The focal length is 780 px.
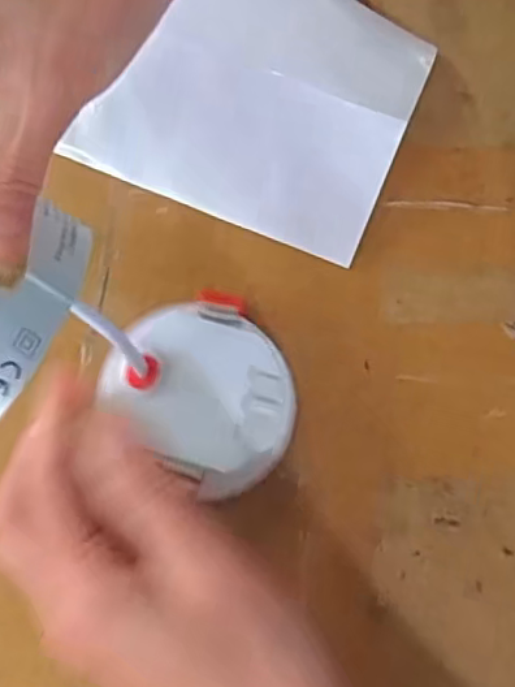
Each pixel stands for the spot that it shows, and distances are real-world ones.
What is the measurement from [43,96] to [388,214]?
17.0 centimetres

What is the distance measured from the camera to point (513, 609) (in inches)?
11.45

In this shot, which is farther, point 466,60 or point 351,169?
point 466,60

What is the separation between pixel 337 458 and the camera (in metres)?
0.304

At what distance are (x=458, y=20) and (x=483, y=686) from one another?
27.6cm

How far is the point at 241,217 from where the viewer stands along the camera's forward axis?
1.065 feet

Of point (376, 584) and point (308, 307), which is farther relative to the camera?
point (308, 307)

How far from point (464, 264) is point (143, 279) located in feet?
0.435

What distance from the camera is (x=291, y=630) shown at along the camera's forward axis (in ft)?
0.728

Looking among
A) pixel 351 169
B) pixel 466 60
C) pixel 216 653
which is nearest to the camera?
pixel 216 653

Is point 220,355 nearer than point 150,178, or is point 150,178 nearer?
point 220,355

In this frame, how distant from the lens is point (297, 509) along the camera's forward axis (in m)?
0.297

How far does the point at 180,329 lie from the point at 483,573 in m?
0.140

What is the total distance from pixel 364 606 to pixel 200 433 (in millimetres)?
85

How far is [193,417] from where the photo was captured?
0.277 meters

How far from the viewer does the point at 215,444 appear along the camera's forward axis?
0.276m

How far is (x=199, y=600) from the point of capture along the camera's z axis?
219 mm

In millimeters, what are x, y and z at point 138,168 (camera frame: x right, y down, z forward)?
(-50, -74, 322)

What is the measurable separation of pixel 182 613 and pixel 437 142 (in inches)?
8.81

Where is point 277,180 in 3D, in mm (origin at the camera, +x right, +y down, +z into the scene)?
(8, -67, 316)

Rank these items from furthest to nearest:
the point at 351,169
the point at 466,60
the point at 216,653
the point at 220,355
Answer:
1. the point at 466,60
2. the point at 351,169
3. the point at 220,355
4. the point at 216,653

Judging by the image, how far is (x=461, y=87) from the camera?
34.4 cm

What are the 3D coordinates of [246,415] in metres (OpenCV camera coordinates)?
(-0.004, 0.025, 0.279)
